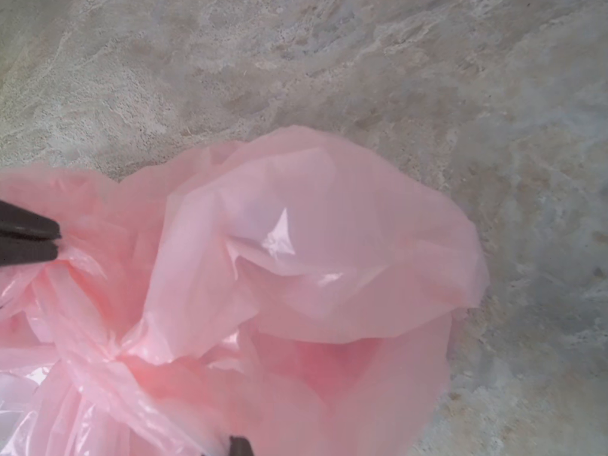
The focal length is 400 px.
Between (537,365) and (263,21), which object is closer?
(537,365)

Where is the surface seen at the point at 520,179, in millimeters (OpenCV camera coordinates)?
(121, -26, 262)

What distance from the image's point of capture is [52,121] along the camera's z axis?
0.343 metres

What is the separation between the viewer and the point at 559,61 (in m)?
0.273

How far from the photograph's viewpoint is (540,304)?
0.807ft

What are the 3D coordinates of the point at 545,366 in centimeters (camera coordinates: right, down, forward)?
(12.2, 6.7, 23.9)

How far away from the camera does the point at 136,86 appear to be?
1.091ft

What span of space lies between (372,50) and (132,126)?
198 millimetres

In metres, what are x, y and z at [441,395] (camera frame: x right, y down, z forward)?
(0.072, 0.086, 0.242)

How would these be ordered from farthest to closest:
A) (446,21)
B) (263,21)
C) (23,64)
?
(23,64) → (263,21) → (446,21)

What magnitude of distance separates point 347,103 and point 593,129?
13.7cm

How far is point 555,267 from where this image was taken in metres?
0.249

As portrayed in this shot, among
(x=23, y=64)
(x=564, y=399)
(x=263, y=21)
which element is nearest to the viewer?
(x=564, y=399)

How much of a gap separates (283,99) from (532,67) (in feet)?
0.506

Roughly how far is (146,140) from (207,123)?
0.182ft

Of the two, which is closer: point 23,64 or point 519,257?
point 519,257

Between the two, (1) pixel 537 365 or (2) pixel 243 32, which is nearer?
(1) pixel 537 365

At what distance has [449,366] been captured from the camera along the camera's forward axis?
0.803 feet

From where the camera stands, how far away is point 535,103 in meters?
0.270

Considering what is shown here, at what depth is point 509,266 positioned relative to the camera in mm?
252

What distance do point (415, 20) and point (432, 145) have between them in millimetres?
88

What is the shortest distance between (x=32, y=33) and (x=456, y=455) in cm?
49.5

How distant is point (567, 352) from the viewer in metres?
0.239
